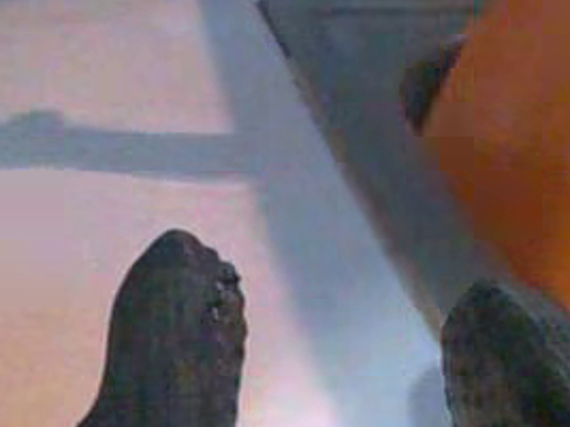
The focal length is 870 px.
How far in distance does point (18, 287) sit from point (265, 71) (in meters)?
0.16

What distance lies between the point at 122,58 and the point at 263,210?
0.12 m

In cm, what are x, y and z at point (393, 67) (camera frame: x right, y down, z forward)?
(4.5, -5.9, 36.4)

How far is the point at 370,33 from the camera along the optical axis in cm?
38.7

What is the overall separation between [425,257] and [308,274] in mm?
34

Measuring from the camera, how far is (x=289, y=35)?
37.4 centimetres

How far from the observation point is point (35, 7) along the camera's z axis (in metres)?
0.38

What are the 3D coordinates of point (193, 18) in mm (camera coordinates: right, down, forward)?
(-41, -85, 388)

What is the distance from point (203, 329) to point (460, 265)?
16.9 centimetres

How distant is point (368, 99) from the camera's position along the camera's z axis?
1.102 feet

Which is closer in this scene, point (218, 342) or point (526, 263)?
point (218, 342)

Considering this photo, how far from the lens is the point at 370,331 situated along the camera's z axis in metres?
0.22

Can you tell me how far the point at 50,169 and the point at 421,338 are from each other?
13.1 cm

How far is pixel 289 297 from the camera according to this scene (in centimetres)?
23.0

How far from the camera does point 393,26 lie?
396mm

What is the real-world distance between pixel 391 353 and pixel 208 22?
0.716 ft

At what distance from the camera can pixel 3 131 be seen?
293 mm

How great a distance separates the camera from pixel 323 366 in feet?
0.68

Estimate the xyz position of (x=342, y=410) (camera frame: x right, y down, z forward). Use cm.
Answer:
(1.3, 4.6, 19.6)
